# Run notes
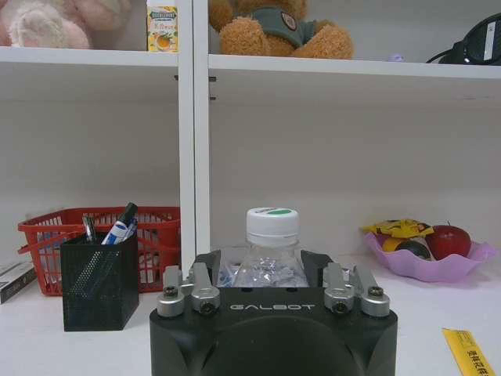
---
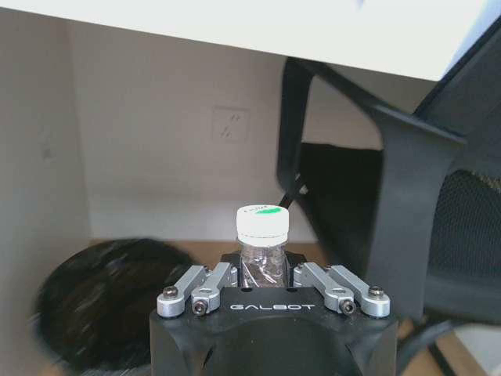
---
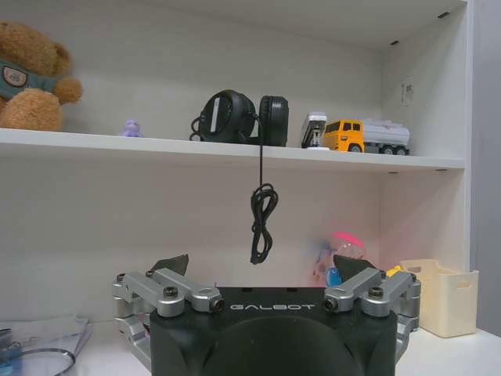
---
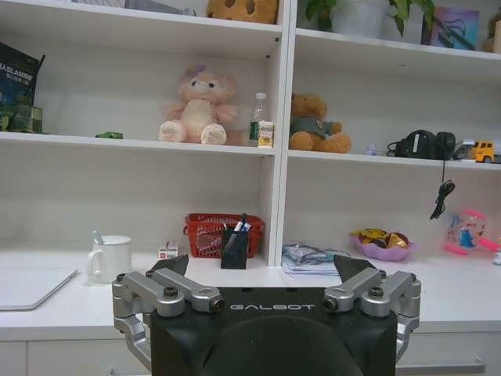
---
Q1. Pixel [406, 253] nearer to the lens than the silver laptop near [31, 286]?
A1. No

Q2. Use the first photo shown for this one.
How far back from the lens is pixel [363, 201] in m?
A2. About 0.685 m

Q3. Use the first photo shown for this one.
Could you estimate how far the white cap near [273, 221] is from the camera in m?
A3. About 0.173 m

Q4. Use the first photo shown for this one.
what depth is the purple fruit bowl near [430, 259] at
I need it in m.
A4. About 0.544 m

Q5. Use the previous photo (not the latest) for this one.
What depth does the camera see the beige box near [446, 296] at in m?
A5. About 0.569 m

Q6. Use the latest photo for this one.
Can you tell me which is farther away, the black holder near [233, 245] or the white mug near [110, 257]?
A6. The black holder

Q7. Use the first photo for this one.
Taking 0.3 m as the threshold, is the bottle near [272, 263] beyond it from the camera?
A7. No

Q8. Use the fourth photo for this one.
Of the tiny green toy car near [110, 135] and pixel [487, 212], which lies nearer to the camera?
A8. The tiny green toy car near [110, 135]

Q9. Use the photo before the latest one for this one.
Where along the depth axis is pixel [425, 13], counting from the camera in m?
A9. About 0.666 m

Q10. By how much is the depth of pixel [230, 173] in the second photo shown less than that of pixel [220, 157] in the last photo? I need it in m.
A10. 0.267 m

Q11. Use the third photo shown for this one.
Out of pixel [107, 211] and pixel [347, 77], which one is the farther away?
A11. Pixel [347, 77]

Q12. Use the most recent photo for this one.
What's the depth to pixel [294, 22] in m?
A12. About 0.867 m

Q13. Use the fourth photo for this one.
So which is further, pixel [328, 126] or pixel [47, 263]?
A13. Pixel [328, 126]

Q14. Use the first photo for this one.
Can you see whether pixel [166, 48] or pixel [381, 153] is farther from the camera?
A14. Pixel [381, 153]

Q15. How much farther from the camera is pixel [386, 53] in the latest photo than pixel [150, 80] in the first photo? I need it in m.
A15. 0.496 m

